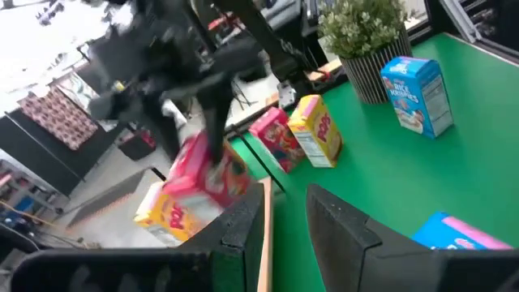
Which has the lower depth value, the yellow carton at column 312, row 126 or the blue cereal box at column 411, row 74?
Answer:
The blue cereal box, by the look of it.
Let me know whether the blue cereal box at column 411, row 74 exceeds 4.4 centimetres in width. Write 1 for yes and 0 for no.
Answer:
1
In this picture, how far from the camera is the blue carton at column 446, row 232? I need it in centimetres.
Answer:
19.8 centimetres from the camera.
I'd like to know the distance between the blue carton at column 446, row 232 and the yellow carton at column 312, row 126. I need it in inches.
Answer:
Somewhere around 11.1 inches.
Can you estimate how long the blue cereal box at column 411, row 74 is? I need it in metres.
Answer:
Around 0.133 metres, longest side.
